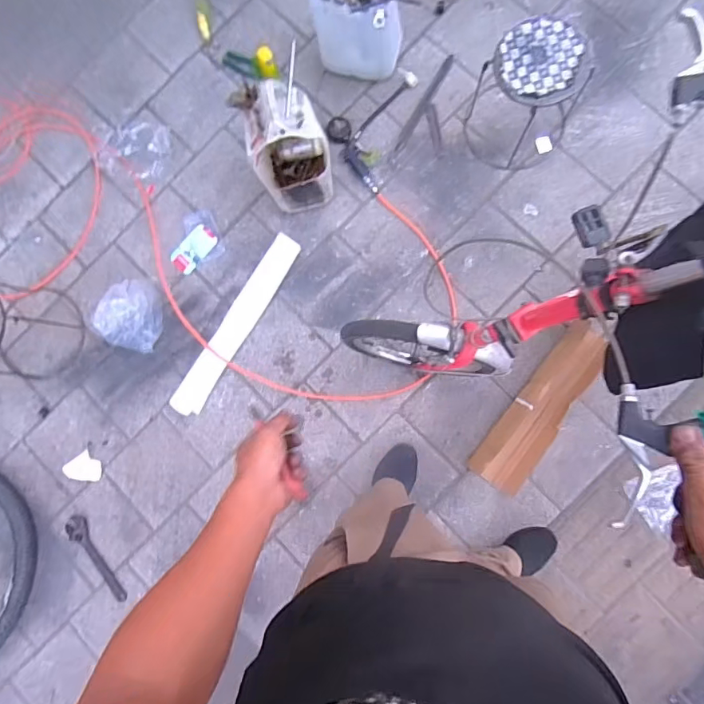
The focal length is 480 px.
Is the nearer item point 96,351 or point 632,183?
point 632,183

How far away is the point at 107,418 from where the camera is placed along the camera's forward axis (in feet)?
4.765

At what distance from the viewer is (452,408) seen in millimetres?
1356

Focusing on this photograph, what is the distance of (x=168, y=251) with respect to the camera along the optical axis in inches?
58.00

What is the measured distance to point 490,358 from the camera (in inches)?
40.22

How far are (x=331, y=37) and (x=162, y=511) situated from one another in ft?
4.649

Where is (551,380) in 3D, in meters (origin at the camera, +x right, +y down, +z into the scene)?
(0.515, 0.073, 1.238)

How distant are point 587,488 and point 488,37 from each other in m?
1.296

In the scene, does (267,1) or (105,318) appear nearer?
(105,318)

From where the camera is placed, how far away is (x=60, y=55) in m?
1.542

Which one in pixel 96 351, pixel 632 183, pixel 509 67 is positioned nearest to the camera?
pixel 509 67

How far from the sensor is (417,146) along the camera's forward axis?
4.679 feet

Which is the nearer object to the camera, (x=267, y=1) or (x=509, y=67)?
(x=509, y=67)

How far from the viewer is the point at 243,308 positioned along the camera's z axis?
56.04 inches

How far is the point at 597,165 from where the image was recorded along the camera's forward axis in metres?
1.358

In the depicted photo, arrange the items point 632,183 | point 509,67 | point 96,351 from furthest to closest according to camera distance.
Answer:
1. point 96,351
2. point 632,183
3. point 509,67

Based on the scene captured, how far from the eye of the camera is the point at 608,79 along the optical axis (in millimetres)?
1362

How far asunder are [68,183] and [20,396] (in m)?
0.690

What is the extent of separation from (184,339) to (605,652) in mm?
1434

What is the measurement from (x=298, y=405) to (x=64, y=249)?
0.907 m

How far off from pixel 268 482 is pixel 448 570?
228 millimetres

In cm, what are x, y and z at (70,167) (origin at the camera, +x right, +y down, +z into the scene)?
(-90.7, -59.6, 155.2)

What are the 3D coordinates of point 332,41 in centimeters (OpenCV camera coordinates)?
(-5.3, -84.5, 131.1)
